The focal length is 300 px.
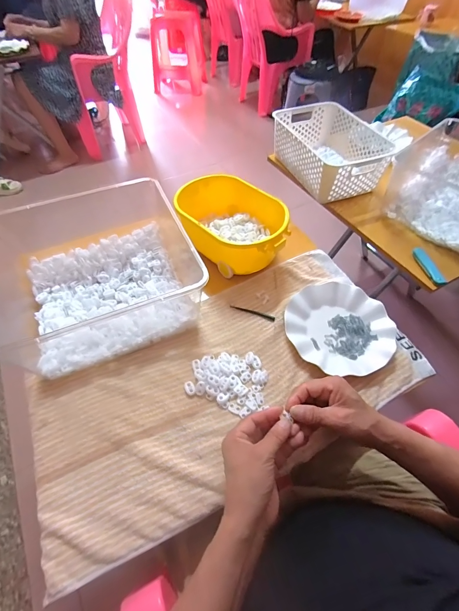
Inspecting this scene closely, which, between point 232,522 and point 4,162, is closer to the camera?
point 232,522

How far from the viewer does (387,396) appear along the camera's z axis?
1.517 ft

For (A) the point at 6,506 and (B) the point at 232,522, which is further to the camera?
(A) the point at 6,506

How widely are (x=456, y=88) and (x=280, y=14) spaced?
1.339m

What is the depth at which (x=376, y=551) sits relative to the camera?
0.311m

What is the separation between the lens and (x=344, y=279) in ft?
1.966

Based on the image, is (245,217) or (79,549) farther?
(245,217)

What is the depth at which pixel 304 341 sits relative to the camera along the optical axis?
0.510m

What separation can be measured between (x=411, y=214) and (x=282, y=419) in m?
0.618

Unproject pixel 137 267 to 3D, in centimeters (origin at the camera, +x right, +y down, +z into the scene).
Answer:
(-18.3, -7.6, 59.2)

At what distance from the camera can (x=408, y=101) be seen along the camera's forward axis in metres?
1.235

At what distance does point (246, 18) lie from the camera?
189.2cm

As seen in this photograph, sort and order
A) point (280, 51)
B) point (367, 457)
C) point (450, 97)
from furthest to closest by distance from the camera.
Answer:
point (280, 51), point (450, 97), point (367, 457)

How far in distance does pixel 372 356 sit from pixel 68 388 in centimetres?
48.9

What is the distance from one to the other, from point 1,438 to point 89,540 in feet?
2.468

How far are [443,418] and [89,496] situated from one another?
51.0cm

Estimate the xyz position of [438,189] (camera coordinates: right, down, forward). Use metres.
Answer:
(0.520, -0.289, 0.745)

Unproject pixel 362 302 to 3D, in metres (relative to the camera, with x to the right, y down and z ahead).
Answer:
(0.248, -0.005, 0.560)

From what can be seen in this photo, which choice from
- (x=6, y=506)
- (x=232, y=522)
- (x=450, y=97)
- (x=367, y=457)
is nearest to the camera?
(x=232, y=522)

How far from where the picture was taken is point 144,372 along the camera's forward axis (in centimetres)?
48.7

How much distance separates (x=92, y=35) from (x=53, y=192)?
32.26 inches

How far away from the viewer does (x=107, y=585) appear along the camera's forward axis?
73.2cm

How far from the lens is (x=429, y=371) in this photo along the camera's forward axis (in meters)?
0.488
